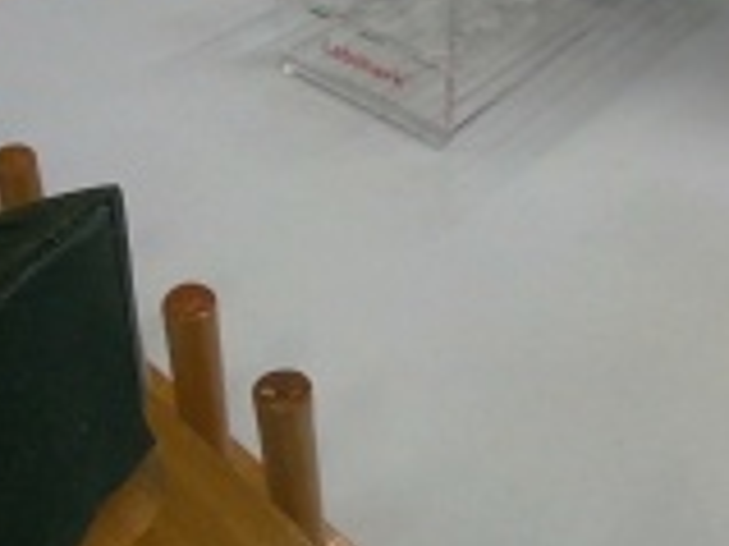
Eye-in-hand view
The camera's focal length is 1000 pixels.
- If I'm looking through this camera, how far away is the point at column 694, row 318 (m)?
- 0.288 m
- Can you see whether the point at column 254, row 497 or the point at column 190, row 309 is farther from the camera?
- the point at column 190, row 309
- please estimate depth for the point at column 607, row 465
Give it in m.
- 0.254 m
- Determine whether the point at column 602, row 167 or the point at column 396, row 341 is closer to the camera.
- the point at column 396, row 341
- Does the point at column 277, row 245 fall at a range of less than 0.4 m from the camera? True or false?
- true
